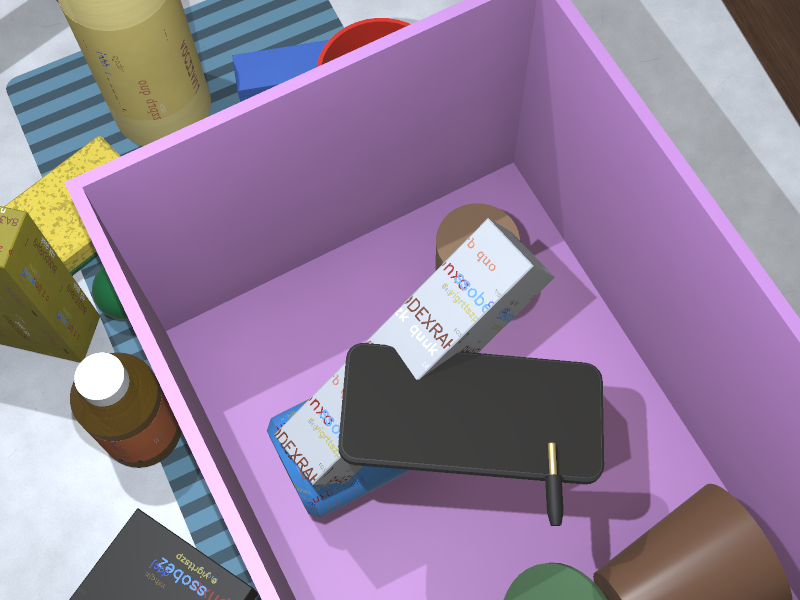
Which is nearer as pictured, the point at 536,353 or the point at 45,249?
the point at 45,249

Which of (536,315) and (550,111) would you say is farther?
(536,315)

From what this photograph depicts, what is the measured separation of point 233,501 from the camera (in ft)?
1.840

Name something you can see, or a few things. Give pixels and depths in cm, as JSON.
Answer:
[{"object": "box", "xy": [426, 336], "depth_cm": 64.6}, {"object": "phone", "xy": [473, 415], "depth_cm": 63.8}]

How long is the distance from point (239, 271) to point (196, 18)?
0.816ft

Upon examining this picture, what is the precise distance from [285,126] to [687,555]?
1.123 ft

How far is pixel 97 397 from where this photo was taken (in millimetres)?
689

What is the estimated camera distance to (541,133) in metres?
0.784

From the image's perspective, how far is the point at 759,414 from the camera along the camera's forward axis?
26.22 inches

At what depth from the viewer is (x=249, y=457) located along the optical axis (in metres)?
0.786

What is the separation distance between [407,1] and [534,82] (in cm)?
22.0

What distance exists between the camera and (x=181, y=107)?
2.782 feet

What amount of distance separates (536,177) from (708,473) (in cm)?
23.9

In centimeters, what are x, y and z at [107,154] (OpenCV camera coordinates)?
(-21.5, -10.7, 85.1)

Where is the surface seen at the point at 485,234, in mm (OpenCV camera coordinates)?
(47, -36, 640)

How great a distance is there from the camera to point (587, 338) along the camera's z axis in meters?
0.814

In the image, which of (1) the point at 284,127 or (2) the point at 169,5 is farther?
(2) the point at 169,5

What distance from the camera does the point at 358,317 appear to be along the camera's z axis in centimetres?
82.4
